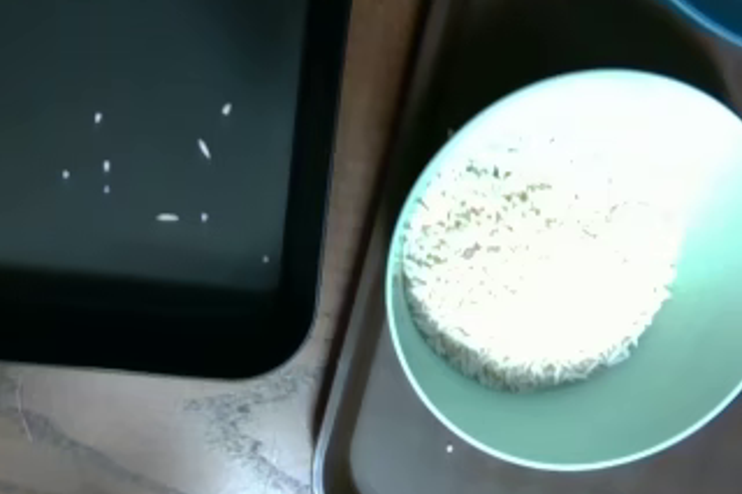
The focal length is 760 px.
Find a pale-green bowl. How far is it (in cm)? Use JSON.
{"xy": [585, 425], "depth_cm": 24.7}
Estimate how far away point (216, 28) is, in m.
0.24
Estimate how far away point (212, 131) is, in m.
0.25
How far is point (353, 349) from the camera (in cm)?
26.3
